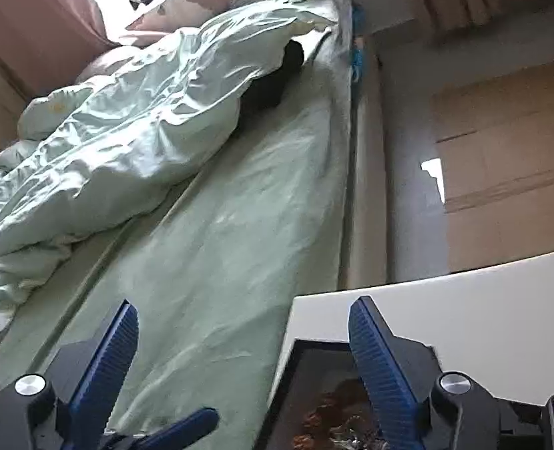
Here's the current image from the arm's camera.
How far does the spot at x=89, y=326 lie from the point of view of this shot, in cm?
55.1 centimeters
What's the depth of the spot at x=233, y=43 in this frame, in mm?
725 millimeters
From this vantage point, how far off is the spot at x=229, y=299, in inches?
17.9 inches
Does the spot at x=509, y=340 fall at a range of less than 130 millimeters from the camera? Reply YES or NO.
NO
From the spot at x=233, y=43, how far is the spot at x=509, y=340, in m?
0.680 meters
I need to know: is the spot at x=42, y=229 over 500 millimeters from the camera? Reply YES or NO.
YES
